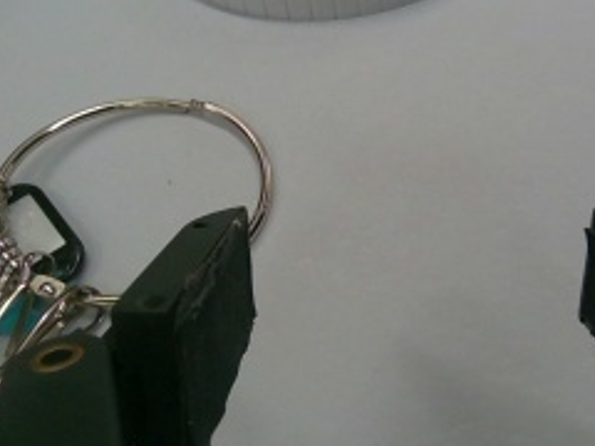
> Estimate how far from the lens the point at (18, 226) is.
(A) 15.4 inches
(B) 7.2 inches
B
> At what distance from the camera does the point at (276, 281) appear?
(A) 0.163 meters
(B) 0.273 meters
A
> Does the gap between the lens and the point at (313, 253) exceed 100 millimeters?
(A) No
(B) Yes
B
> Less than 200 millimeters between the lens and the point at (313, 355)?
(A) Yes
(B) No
A
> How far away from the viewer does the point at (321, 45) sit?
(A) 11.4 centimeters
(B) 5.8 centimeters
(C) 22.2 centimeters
C
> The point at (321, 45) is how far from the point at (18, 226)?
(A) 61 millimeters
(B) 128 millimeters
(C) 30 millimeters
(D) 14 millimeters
B
